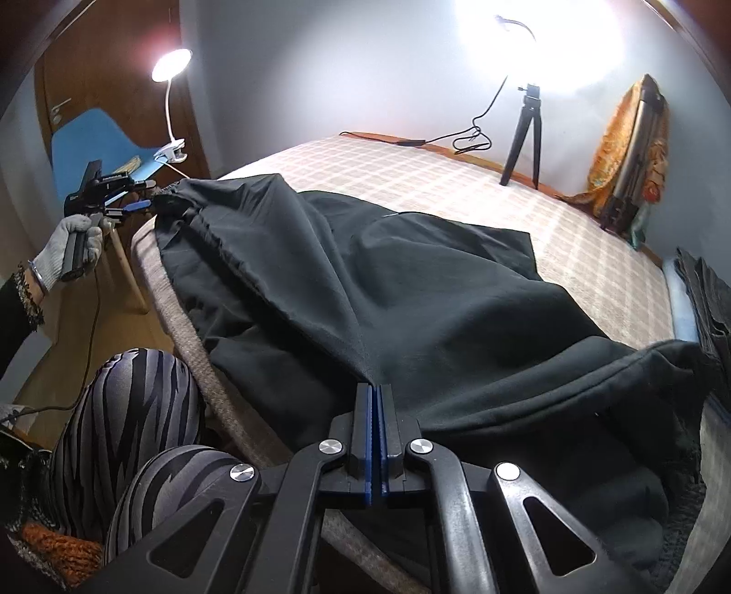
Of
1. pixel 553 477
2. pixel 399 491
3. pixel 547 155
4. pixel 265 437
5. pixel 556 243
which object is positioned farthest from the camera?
pixel 547 155

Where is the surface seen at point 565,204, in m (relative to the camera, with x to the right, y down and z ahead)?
(0.374, -0.203, 0.404)

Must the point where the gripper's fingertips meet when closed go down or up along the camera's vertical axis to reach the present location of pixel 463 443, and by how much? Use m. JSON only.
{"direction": "down", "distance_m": 0.034}

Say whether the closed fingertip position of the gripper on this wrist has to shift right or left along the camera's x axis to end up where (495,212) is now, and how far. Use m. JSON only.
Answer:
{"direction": "right", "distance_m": 0.188}

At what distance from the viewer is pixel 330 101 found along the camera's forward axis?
2.300 feet

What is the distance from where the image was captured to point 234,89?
0.91 metres

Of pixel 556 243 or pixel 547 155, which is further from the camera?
pixel 547 155

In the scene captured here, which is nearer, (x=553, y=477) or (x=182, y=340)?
(x=553, y=477)

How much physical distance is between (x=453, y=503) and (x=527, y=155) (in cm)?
58.7

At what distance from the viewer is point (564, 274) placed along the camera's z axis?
284 millimetres

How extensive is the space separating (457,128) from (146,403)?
26.53 inches

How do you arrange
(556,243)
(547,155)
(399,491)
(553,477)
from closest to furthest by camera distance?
1. (399,491)
2. (553,477)
3. (556,243)
4. (547,155)

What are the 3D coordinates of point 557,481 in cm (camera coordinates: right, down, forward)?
(12.2, 10.8, 12.4)

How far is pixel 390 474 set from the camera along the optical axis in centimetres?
6.8

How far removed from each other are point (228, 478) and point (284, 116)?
1.21 metres

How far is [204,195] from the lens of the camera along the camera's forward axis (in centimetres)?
33.1

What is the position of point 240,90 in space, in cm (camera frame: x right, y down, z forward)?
(-59.4, -103.6, 90.9)

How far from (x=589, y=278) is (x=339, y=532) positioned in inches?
15.16

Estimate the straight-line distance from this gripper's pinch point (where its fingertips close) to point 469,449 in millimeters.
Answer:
67

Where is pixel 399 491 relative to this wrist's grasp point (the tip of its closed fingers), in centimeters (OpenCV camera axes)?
(0.7, 1.0, -6.7)

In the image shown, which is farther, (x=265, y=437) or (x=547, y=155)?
(x=547, y=155)

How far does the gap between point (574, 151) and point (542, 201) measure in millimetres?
149

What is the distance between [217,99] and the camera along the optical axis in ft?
3.37

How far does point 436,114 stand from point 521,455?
65.9 centimetres

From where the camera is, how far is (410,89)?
0.52 m

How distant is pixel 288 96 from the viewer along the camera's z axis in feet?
2.59

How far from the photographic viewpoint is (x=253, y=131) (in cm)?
107.8
